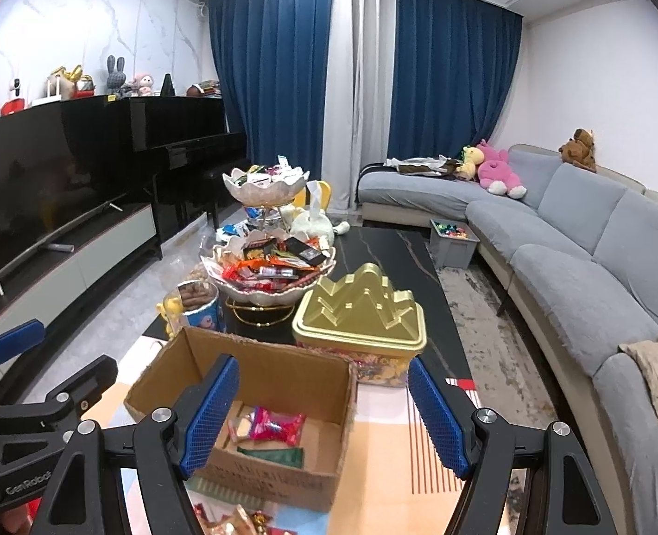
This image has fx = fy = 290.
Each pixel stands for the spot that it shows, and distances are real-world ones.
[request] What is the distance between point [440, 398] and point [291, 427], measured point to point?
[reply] Point [440, 398] and point [291, 427] sit about 32.4 cm from each other.
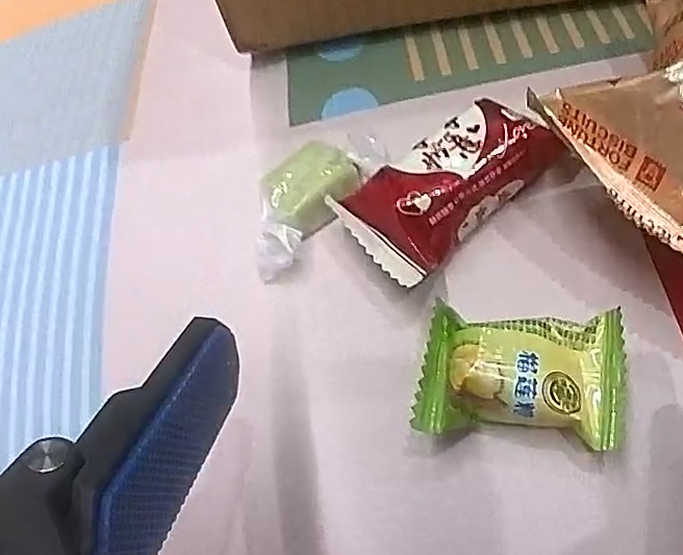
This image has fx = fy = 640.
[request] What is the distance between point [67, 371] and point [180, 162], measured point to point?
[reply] Point [67, 371] and point [180, 162] sit about 7.1 cm from each other.
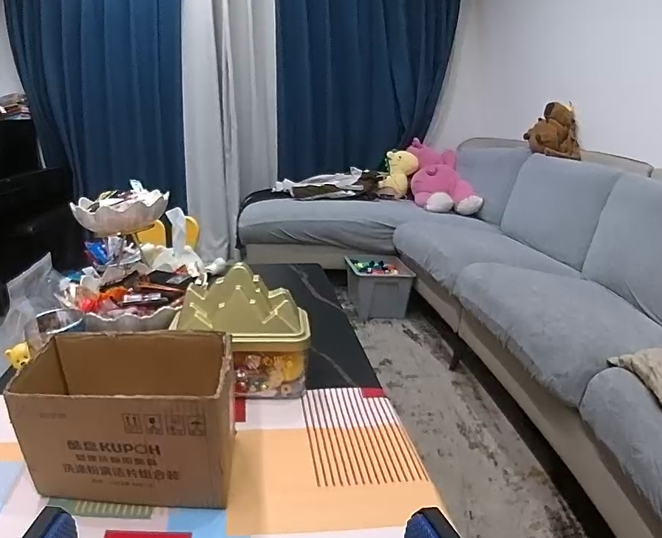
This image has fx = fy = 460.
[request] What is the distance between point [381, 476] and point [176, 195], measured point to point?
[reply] Point [381, 476] and point [176, 195] sit about 259.5 cm from each other.
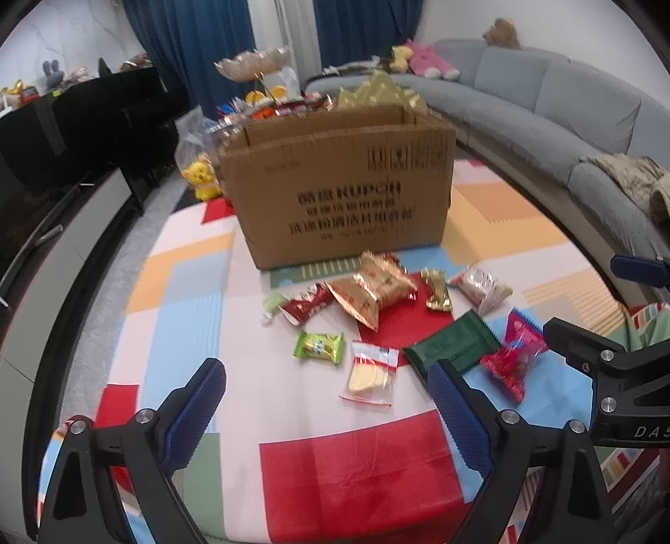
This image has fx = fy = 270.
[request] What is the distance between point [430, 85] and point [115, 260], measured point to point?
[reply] Point [430, 85] and point [115, 260] sit about 225.0 cm from each other.
